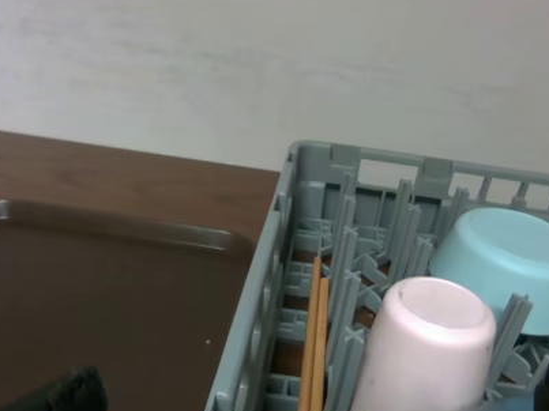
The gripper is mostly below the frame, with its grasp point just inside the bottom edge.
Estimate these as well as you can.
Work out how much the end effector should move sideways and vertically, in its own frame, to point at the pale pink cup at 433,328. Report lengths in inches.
Right: 2.2 in, then down: 2.1 in
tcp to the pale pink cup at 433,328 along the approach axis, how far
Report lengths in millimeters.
99 mm
